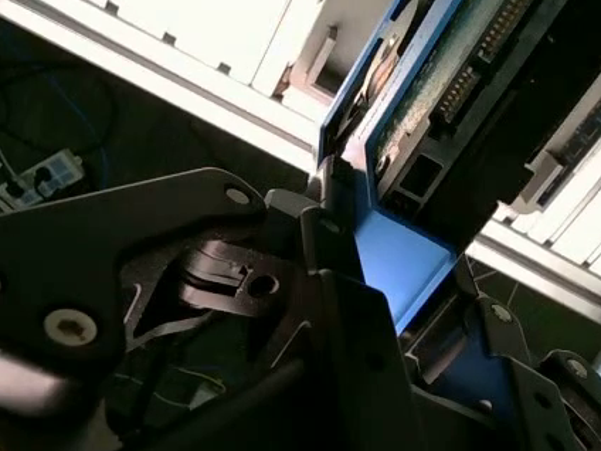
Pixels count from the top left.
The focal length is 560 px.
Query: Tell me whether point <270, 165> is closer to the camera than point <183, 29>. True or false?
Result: False
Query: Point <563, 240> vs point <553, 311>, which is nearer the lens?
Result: point <563, 240>
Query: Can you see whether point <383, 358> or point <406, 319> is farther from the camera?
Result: point <406, 319>
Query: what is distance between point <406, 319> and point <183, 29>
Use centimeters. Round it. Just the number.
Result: 30
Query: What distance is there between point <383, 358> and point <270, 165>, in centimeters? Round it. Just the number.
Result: 123
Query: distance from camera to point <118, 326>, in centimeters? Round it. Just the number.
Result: 7
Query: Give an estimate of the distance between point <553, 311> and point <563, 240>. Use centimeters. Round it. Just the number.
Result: 115
